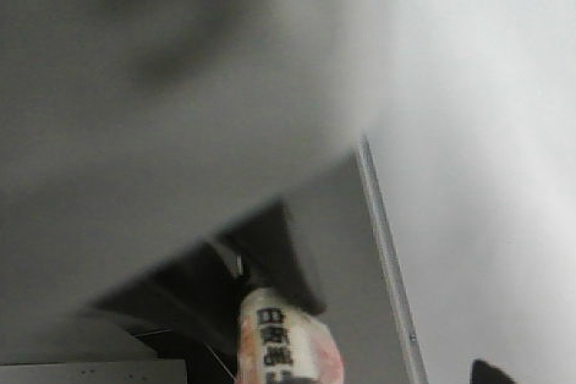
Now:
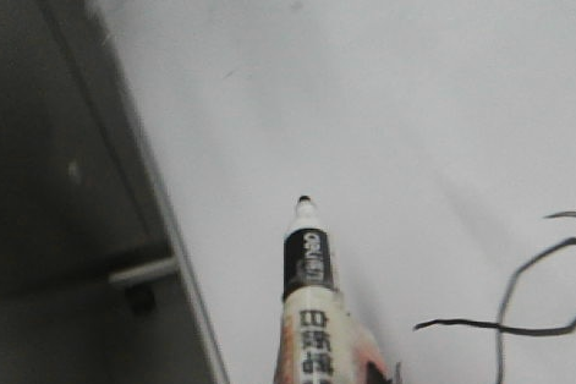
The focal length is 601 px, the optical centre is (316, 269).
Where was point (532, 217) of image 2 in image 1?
out of view
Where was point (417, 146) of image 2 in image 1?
out of view
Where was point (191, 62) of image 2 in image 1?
out of view
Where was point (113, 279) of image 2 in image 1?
hidden
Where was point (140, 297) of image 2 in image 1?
hidden
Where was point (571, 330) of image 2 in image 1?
out of view
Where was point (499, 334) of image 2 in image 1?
out of view
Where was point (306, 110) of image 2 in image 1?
out of view
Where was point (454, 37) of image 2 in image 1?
out of view
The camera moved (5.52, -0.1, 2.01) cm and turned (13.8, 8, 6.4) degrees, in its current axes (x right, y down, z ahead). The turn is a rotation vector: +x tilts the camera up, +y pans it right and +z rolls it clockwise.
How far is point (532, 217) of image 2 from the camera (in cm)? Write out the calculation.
In image 1: out of view, so can't triangulate
Depth ≈ 23.8 cm
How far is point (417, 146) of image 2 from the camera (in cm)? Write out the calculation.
In image 1: out of view, so can't triangulate
Depth ≈ 28.6 cm
